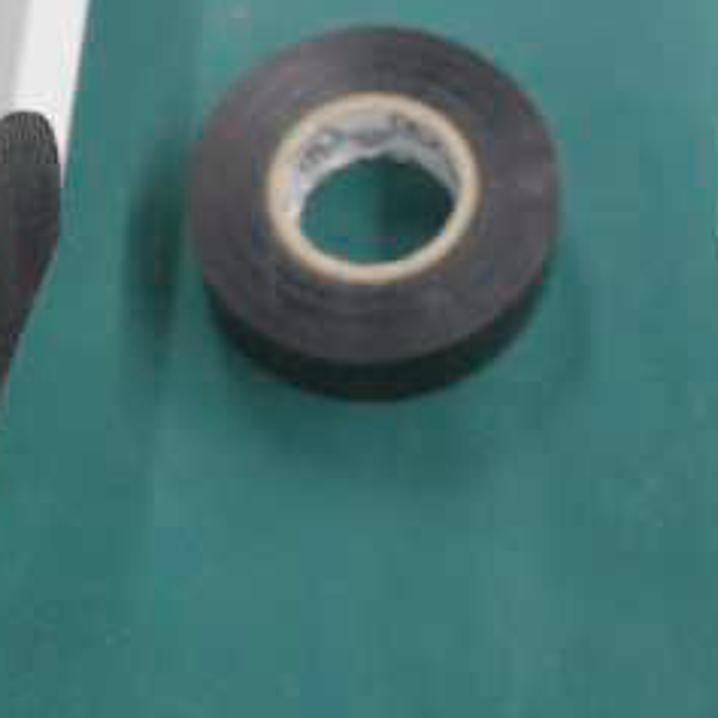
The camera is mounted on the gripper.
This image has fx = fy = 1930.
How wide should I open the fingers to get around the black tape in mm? 64 mm
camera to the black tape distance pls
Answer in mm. 323 mm
